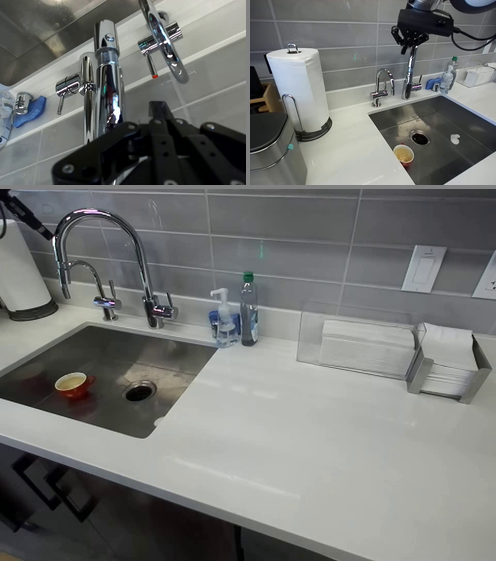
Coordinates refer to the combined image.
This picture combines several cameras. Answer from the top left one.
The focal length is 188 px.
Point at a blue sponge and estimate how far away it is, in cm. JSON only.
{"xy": [32, 110], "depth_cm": 57.5}
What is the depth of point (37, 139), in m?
0.544
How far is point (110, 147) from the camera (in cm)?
10.0
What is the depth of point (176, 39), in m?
0.420
